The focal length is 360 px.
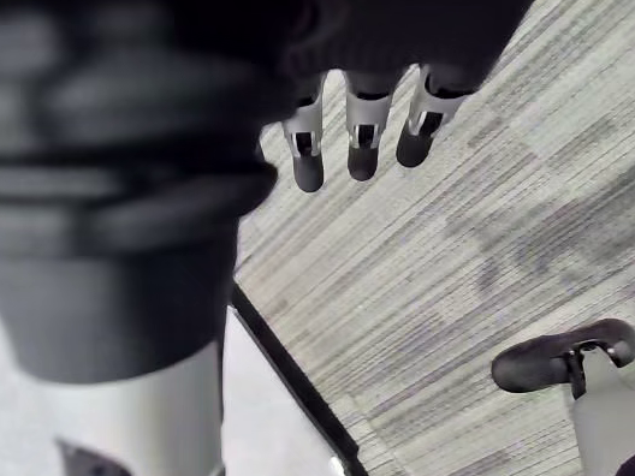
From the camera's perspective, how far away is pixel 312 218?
2.319ft

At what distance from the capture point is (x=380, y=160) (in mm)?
651

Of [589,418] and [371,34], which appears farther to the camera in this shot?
[589,418]

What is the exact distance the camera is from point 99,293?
4.6 centimetres

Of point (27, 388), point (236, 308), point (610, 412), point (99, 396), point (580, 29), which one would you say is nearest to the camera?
point (99, 396)

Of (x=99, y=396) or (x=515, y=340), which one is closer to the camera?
(x=99, y=396)

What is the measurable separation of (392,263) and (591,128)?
34.9cm

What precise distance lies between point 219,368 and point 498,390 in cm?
64.0

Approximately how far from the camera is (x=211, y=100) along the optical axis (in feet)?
0.141

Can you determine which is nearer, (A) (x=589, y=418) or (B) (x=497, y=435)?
(A) (x=589, y=418)

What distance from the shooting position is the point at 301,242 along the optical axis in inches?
28.30

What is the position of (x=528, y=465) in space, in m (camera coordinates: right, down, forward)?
(0.334, 0.361, 0.562)

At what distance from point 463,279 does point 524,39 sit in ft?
1.232

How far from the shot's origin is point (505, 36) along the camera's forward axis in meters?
0.071

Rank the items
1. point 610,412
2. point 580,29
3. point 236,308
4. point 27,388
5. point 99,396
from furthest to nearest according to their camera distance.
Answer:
1. point 236,308
2. point 580,29
3. point 27,388
4. point 610,412
5. point 99,396

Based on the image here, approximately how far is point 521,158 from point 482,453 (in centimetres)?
48.1

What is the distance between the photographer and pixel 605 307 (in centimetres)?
53.1

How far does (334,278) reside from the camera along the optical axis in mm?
689

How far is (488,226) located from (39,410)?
0.644 metres

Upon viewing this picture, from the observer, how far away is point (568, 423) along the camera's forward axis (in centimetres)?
54.7

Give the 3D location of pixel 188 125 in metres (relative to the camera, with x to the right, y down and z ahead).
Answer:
(-0.015, -0.013, 0.043)

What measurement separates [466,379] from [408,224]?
0.276 metres

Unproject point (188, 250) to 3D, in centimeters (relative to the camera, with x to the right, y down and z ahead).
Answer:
(-1.7, 0.2, 4.9)
